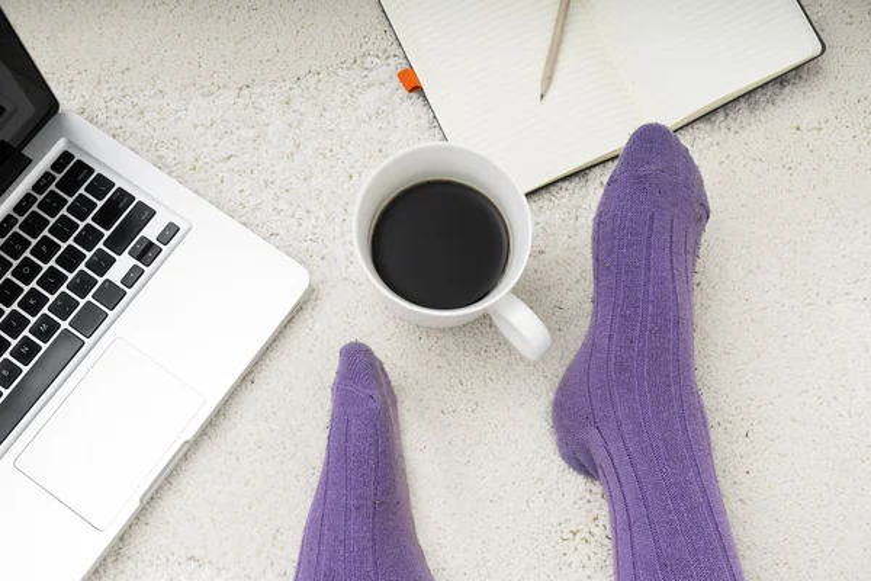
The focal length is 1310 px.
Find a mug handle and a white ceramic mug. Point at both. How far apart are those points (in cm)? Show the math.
Mug handle: at (521, 327), depth ~ 67.7 cm
White ceramic mug: at (511, 212), depth ~ 69.2 cm
Gap across the image ~ 6.1 cm
Depth gap = 69.2 - 67.7 = 1.5 cm
Straight-line distance = sqrt(gap across the image**2 + depth gap**2) = sqrt(6.1**2 + 1.5**2) = 6.3 cm
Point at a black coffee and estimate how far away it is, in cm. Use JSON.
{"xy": [440, 244], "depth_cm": 70.7}
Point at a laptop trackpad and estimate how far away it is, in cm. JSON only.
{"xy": [111, 435], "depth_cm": 70.8}
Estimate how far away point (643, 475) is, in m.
0.75
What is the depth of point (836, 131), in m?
0.78
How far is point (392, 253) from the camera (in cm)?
70.3
